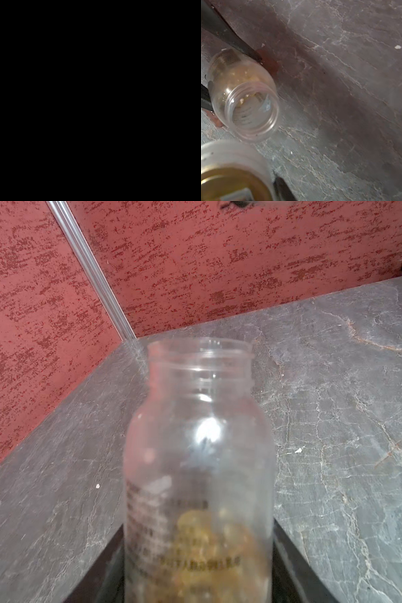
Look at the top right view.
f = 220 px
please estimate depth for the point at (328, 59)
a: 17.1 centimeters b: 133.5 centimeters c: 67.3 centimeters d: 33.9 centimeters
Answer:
d: 33.9 centimeters
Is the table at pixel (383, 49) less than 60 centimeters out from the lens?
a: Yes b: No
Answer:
a: Yes
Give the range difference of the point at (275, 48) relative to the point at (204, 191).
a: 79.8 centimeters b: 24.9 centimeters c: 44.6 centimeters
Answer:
b: 24.9 centimeters
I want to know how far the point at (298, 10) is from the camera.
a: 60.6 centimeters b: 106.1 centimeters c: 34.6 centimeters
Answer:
c: 34.6 centimeters
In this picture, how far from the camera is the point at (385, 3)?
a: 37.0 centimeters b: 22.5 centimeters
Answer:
a: 37.0 centimeters
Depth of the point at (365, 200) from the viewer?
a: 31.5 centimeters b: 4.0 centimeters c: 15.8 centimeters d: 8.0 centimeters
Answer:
a: 31.5 centimeters
